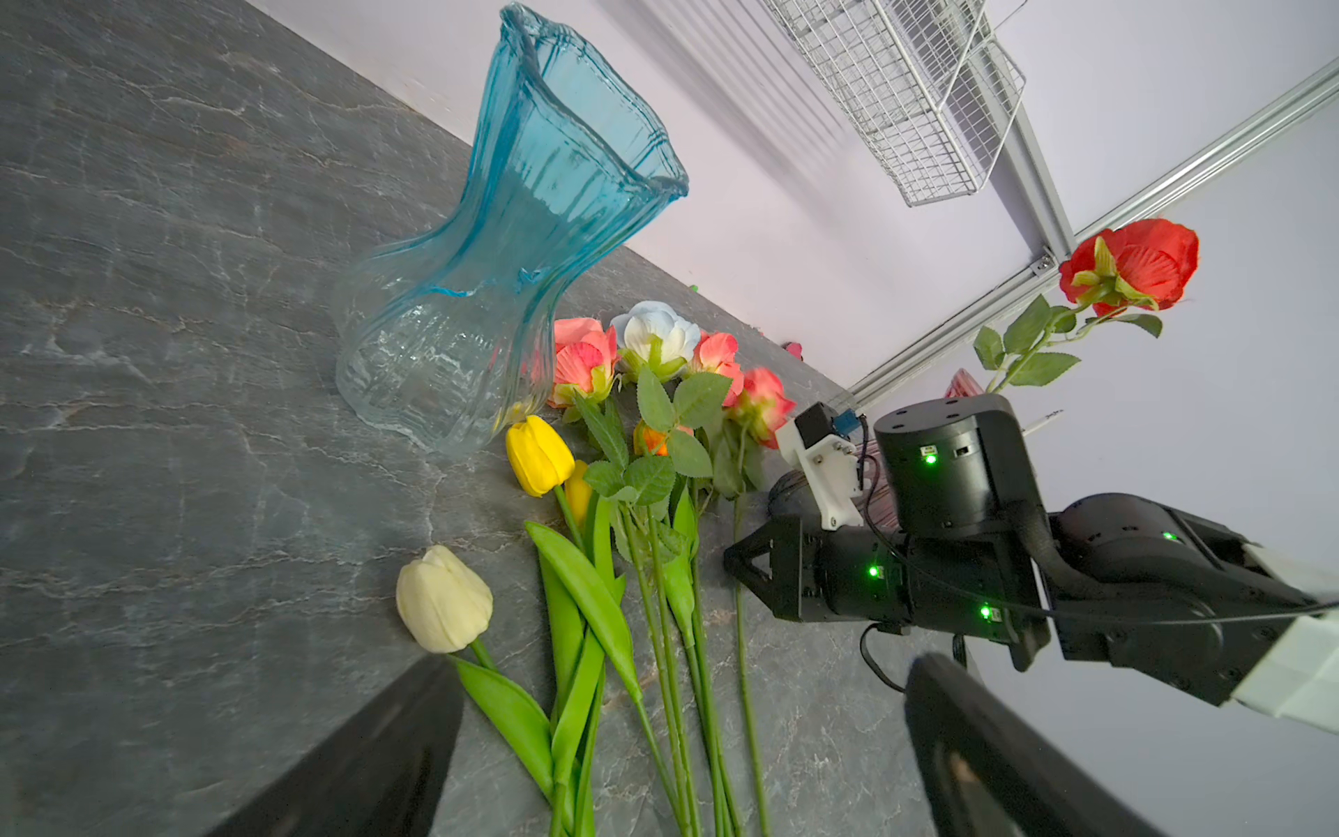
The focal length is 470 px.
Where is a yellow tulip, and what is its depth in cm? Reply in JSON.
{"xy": [537, 448], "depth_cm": 27.4}
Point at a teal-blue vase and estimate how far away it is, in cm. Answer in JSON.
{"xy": [443, 306], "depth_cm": 21.3}
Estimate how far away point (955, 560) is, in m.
0.246
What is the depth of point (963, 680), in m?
0.079
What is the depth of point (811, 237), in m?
0.663
